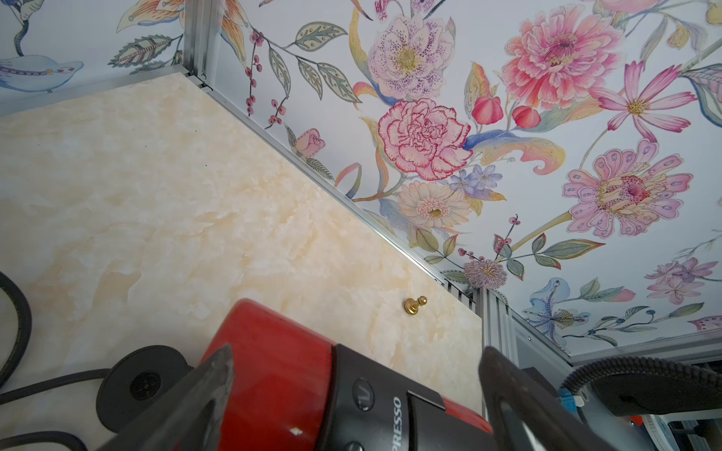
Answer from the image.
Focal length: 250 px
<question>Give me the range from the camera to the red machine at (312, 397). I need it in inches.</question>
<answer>4</answer>
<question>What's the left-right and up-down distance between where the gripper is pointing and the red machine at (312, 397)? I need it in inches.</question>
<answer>left 1, down 1</answer>
